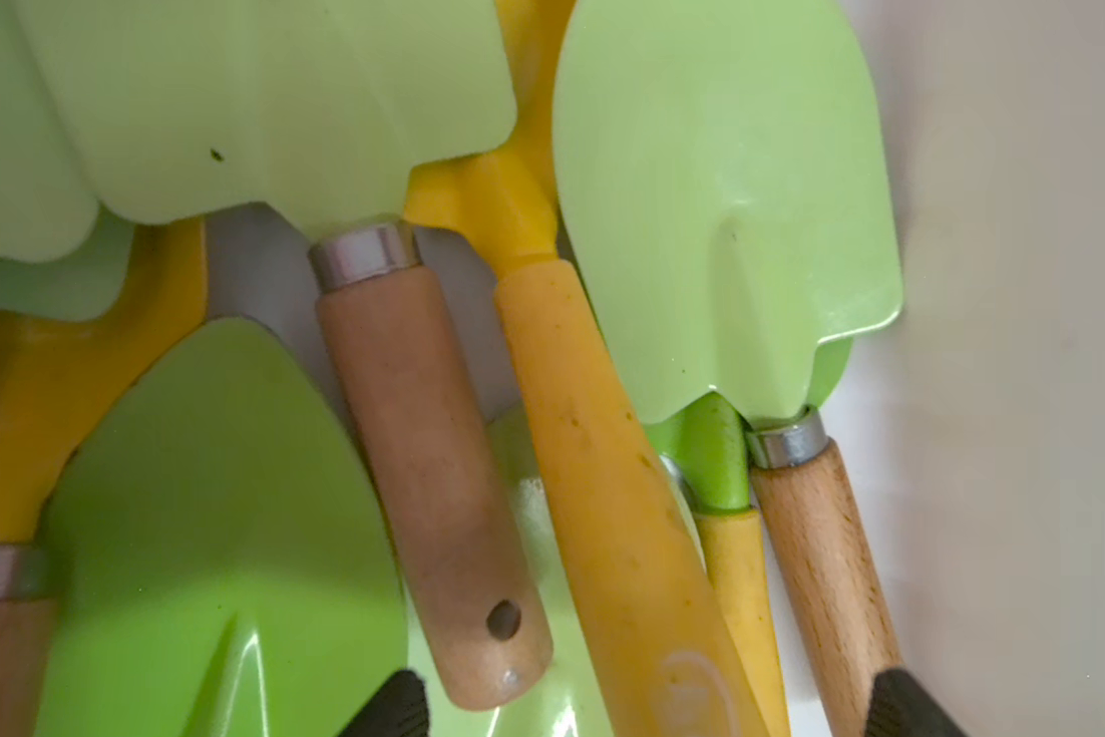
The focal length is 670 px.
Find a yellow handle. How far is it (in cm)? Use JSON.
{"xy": [619, 521], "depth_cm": 11.1}
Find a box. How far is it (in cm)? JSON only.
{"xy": [1025, 210], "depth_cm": 12.8}
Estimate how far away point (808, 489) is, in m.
0.15
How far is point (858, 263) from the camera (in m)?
0.15
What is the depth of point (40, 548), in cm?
11.0
